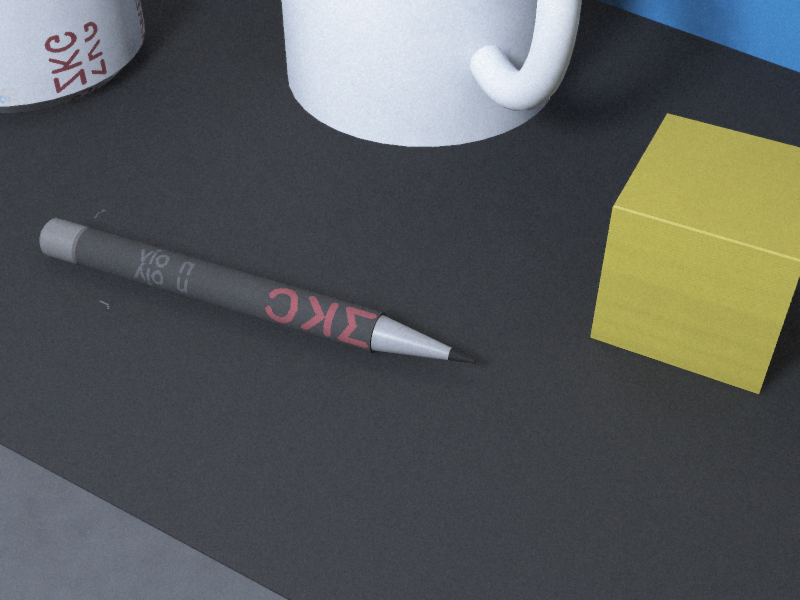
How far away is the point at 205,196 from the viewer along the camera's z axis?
282 mm

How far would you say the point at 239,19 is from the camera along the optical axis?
0.352 meters

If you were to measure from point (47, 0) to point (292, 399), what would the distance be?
0.450 feet

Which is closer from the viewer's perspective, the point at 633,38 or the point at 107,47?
the point at 107,47

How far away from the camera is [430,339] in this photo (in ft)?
0.767

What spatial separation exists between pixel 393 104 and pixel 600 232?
0.067 m

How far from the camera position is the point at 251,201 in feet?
0.922

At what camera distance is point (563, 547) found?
0.203m

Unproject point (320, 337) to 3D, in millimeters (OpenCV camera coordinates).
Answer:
(-18, 8, 241)

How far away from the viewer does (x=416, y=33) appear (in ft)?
0.902

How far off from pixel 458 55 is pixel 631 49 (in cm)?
8.3

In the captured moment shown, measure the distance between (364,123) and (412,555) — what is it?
137 mm

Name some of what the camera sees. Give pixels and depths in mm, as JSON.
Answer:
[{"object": "cube", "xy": [703, 252], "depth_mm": 215}]

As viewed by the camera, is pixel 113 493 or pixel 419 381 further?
pixel 419 381

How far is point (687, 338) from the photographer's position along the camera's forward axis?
230mm

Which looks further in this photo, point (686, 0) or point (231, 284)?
point (686, 0)

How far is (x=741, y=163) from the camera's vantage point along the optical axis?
0.228 meters

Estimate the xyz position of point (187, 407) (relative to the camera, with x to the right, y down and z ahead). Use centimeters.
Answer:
(-4.5, 2.3, 22.9)
